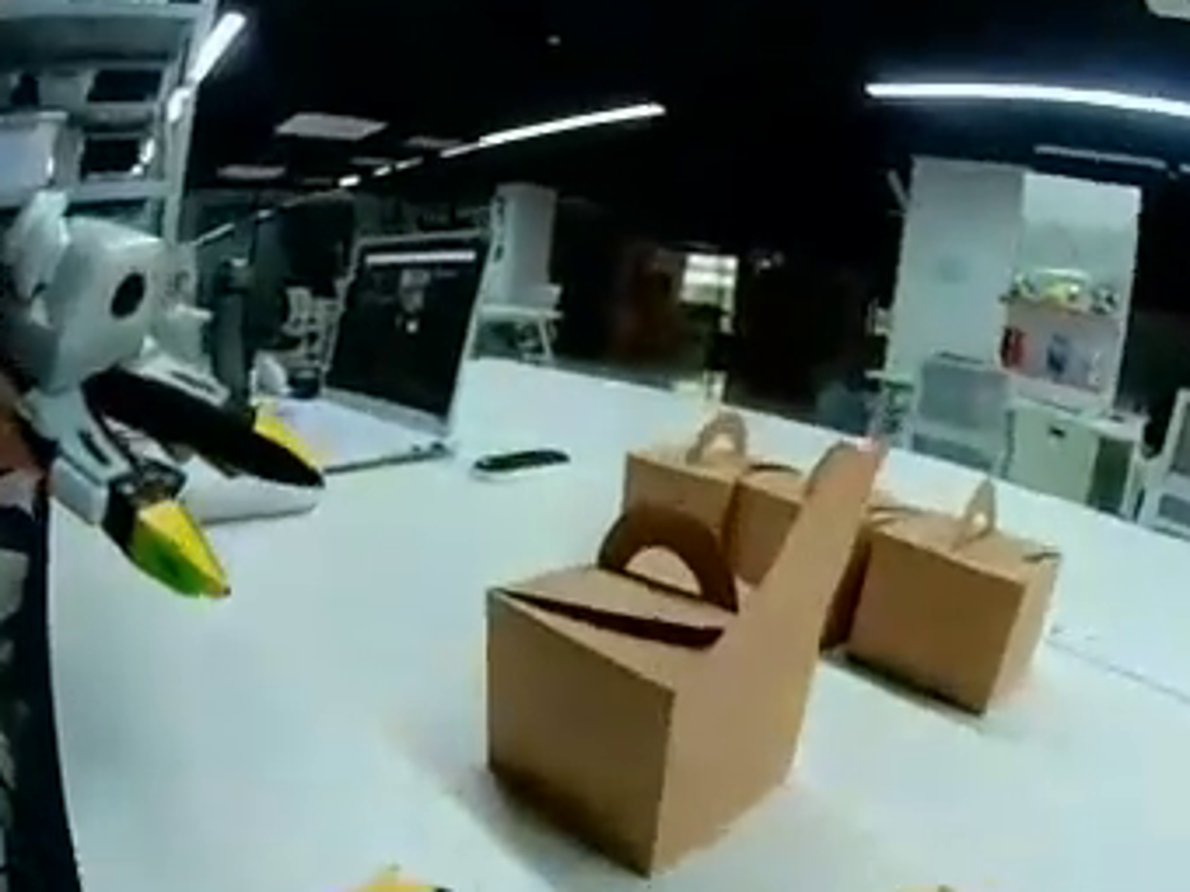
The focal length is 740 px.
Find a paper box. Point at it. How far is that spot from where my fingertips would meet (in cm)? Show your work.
Where the fingertips would meet: at (727, 853), depth ≈ 12.8 cm
Paper box: at (652, 680), depth ≈ 22.8 cm
Forward = object depth − fingertip depth = 22.8 − 12.8 = 10.0 cm
Right of the fingertips ≈ -1.6 cm
Down from the fingertips ≈ -1.6 cm
Total distance = √(forward² + right² + down²) = √(10.0² + (-1.6)² + (-1.6)²) = 10.3 cm
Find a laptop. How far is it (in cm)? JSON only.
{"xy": [379, 411], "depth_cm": 88.4}
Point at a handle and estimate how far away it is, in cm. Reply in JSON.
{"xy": [642, 529], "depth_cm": 28.3}
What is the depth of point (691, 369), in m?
5.370
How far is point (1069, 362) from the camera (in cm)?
345.8
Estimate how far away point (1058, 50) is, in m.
2.451
